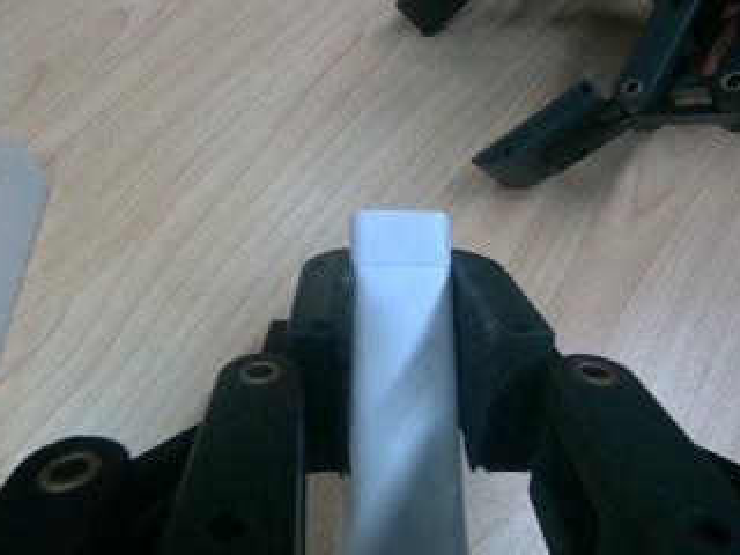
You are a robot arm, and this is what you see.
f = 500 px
Operator: So how far away from us is pixel (204, 357) in this picture?
Robot: 0.147 m.
Operator: Of the two, pixel (489, 417) and pixel (389, 176), which is closest to the camera?
Robot: Pixel (489, 417).
Operator: What depth does the camera see pixel (257, 72) at?
Robot: 0.199 m.
Operator: At what distance from the camera does pixel (616, 280) appear?
Robot: 0.162 m.
